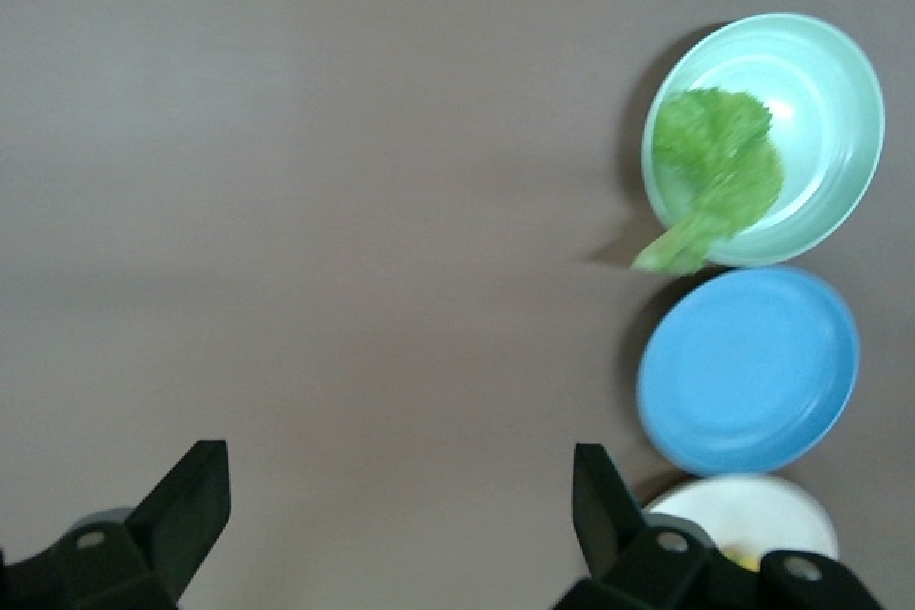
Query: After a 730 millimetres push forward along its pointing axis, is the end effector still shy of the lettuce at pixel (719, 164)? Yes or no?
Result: No.
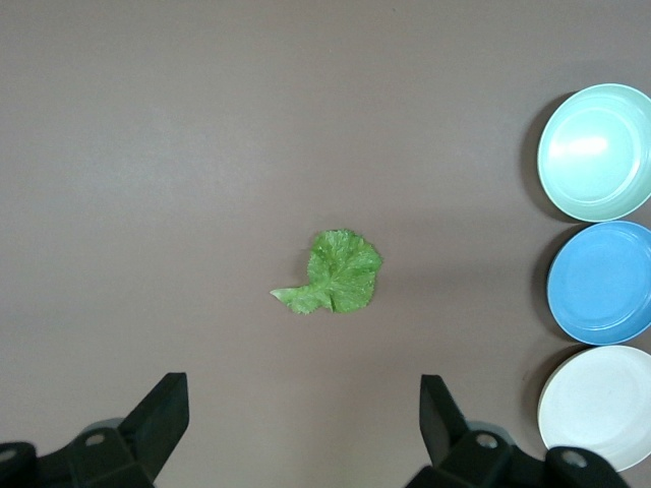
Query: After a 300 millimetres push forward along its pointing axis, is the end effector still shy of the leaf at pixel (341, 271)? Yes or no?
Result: Yes.
